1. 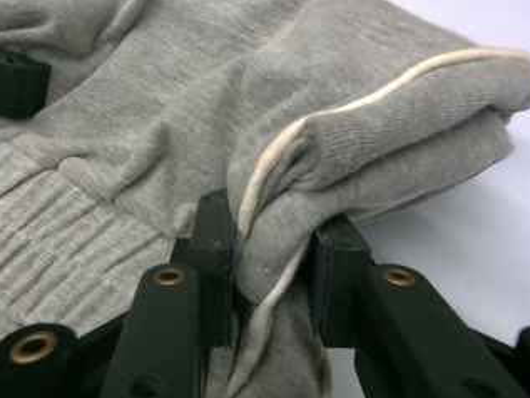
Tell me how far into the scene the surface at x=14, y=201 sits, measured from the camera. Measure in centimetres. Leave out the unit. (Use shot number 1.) 11.2
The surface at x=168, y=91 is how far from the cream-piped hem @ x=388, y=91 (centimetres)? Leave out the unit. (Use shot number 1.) 7.3
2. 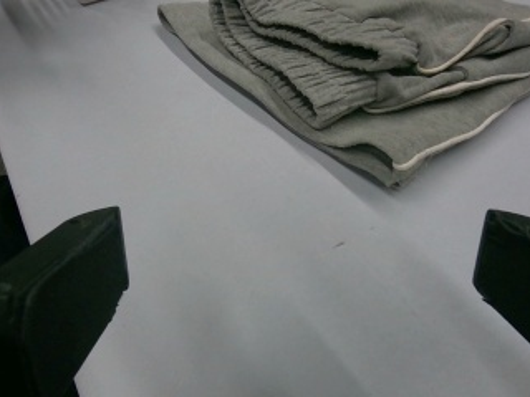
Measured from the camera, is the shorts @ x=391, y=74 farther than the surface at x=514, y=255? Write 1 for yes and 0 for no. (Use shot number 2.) 1
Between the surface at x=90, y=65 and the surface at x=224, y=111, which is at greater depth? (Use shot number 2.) surface at x=90, y=65
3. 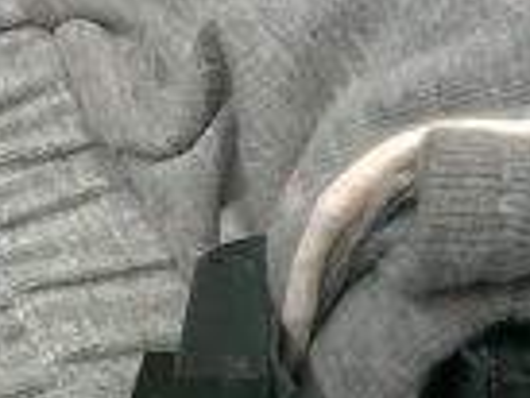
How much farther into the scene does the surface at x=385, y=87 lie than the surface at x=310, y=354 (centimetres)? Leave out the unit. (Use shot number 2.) 5.6
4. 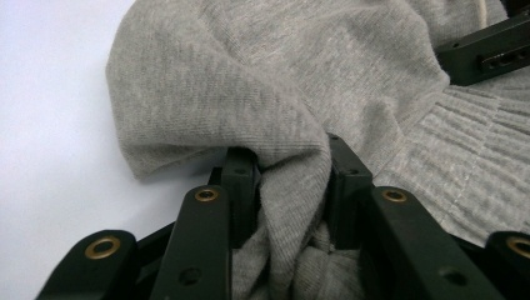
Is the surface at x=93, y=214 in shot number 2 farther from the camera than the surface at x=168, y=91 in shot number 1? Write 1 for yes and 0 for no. 0
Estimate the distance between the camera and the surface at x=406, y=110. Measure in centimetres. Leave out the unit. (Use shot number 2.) 20.7
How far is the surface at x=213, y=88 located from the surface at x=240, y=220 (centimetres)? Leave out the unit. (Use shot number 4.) 3.9
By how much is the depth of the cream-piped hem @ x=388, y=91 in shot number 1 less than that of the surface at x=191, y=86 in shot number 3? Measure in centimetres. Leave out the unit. 3.3
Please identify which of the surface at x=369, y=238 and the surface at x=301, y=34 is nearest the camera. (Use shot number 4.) surface at x=369, y=238
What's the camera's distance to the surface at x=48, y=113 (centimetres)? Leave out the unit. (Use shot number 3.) 12.9
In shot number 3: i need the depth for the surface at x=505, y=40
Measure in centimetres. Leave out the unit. 8.1
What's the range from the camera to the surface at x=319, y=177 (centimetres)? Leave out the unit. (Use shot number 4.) 7.6
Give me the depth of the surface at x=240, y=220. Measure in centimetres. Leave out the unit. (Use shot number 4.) 7.7
